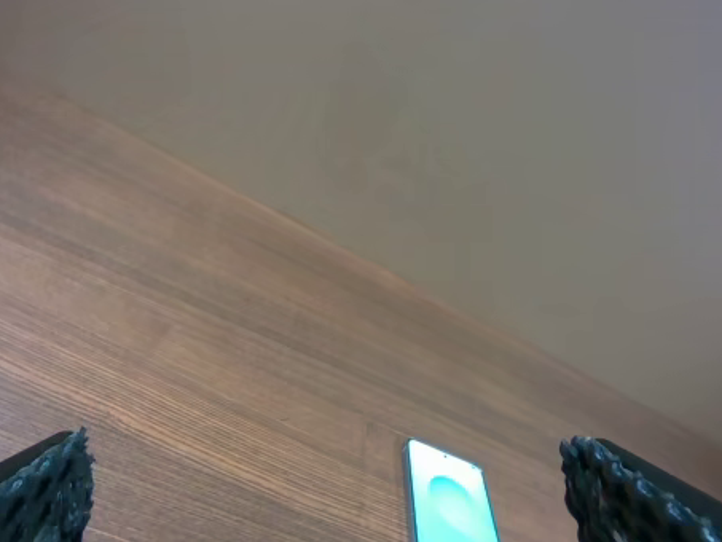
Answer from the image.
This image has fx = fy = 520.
Relative to the camera, the spot at 306,474 sits at a depth of 32cm.
The distance between the lens and the spot at 690,29 is 53cm.
The picture puts the spot at 16,161 at a depth of 43cm.
In this image, the depth of the spot at 112,322 is roughly 34cm.
The distance from the camera to the spot at 555,235 is 63cm.
In this image, the depth of the spot at 566,182 is roughly 60cm.
The camera is separated from the spot at 676,443 by 70cm.
